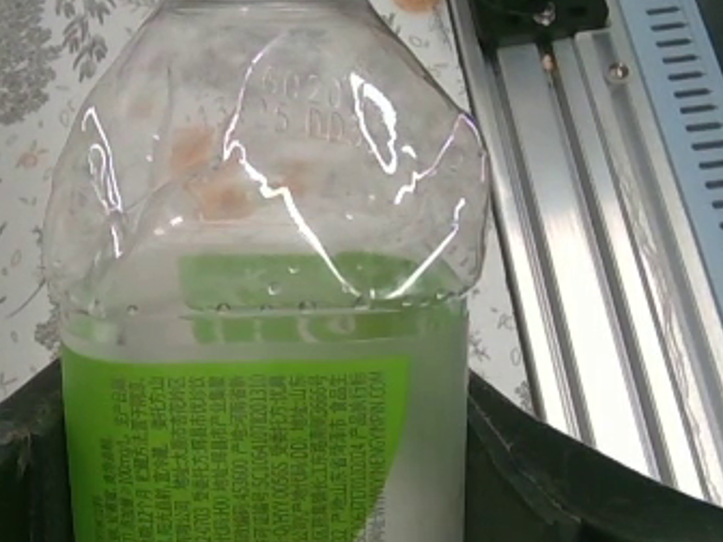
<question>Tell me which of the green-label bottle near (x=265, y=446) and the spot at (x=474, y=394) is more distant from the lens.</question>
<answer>the spot at (x=474, y=394)</answer>
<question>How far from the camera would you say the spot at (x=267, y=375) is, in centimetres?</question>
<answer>around 9.1 cm</answer>
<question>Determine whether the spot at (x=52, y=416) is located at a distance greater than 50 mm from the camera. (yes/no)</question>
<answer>yes</answer>
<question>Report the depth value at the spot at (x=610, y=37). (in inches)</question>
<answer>around 18.7 in</answer>
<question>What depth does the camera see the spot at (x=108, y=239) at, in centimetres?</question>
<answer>around 9.2 cm</answer>
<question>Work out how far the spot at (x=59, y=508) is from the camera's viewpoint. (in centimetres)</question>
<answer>around 10.4 cm</answer>
